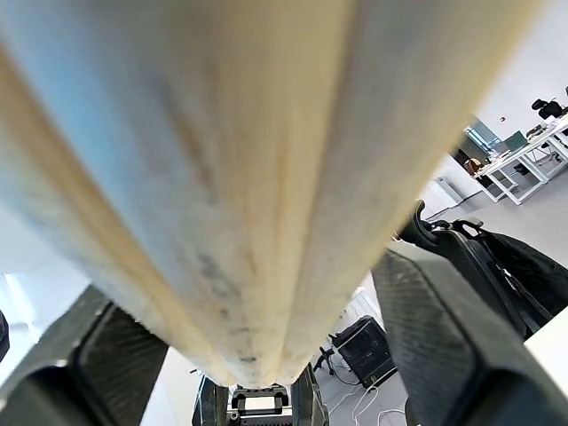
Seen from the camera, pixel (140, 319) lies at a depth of 6.4 centimetres.
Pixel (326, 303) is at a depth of 6.4 centimetres.
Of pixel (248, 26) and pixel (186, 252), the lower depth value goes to pixel (248, 26).
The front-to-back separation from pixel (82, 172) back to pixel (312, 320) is 3.0 centimetres.
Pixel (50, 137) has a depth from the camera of 3.6 centimetres.
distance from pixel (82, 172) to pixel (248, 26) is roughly 3.1 centimetres
